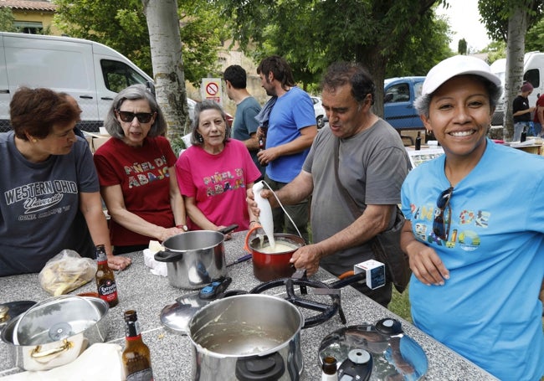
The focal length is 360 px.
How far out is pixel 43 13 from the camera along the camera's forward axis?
2083 cm

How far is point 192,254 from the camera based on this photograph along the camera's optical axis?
1562 millimetres

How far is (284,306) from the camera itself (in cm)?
116

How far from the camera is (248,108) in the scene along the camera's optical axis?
3916 millimetres

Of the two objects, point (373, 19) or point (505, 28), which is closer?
point (373, 19)

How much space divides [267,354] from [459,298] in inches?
30.8

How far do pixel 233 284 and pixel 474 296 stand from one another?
0.98 meters

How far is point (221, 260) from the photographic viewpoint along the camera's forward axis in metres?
1.67

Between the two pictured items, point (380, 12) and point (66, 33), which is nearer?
point (380, 12)

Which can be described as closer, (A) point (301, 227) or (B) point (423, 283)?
(B) point (423, 283)

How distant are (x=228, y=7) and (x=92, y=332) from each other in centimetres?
563

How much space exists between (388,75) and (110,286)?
691 inches

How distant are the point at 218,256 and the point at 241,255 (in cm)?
41

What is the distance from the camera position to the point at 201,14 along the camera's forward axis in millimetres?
15438

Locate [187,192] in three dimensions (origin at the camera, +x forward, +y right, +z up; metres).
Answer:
(2.51, -0.58, -0.01)

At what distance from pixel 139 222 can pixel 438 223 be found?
168 cm

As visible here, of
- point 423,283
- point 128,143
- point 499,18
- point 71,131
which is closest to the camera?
point 423,283

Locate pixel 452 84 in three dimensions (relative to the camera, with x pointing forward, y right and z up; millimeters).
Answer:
(1280, 634, 374)

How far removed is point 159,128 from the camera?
2.45 m

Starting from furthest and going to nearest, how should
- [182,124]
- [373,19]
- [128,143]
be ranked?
1. [373,19]
2. [182,124]
3. [128,143]

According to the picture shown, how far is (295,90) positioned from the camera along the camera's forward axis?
135 inches

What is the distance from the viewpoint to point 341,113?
1.88 m

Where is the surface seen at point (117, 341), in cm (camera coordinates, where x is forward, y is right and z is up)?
(131, -55, -54)
